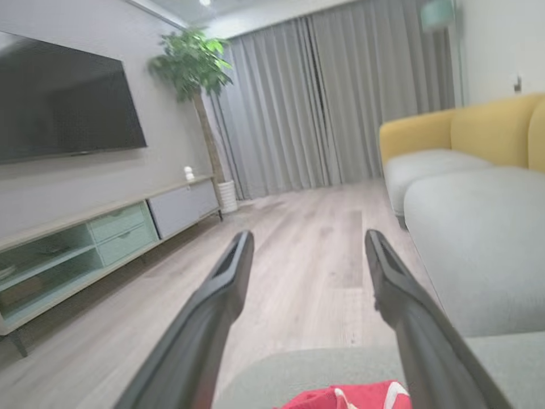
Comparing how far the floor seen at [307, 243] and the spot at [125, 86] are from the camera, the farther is the spot at [125, 86].
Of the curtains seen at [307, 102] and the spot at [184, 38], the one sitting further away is the curtains seen at [307, 102].
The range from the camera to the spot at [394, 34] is 3.08 metres.
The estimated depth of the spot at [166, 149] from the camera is 2.92 metres.
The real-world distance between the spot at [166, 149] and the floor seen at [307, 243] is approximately 1.85 metres.
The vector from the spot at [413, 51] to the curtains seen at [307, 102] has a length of 1.34 metres.
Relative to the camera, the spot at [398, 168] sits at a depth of 1.88 metres.
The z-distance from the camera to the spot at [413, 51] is 3.06 metres.
